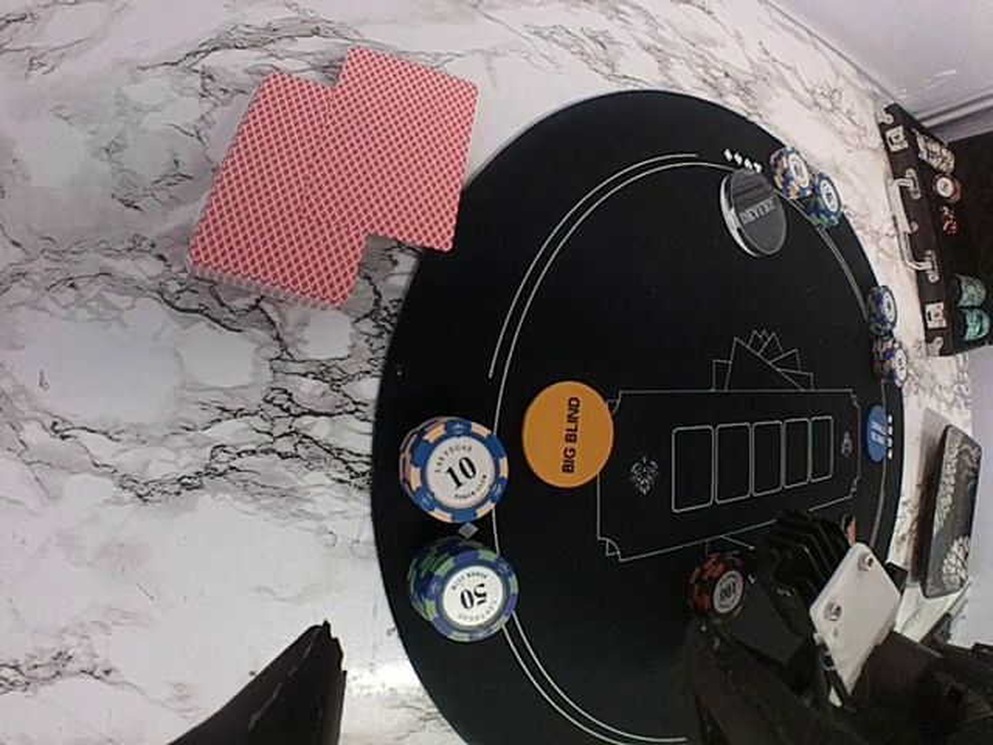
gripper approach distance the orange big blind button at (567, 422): 14.8 cm
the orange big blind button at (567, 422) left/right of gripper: right
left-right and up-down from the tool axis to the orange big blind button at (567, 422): right 2.6 cm / down 3.0 cm
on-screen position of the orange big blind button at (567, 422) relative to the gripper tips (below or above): above
